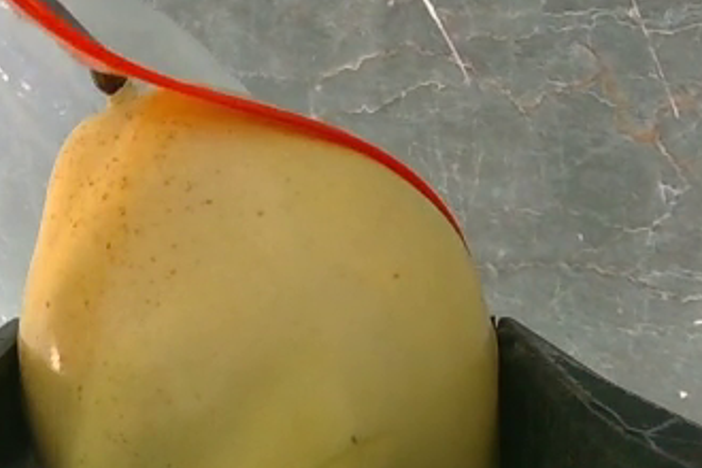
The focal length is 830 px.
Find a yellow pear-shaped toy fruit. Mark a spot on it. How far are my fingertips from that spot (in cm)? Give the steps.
Where the fingertips would meet: at (266, 328), depth ≈ 14.9 cm
Yellow pear-shaped toy fruit: at (260, 358), depth ≈ 10.3 cm
Forward = object depth - fingertip depth = 10.3 - 14.9 = -4.6 cm
Right of the fingertips ≈ 0.0 cm
Down from the fingertips ≈ -0.1 cm
Straight-line distance = √(forward² + right² + down²) = √((-4.6)² + 0.0² + (-0.1)²) = 4.6 cm
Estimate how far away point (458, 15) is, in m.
0.326
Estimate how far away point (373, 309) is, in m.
0.107
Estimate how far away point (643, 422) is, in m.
0.096
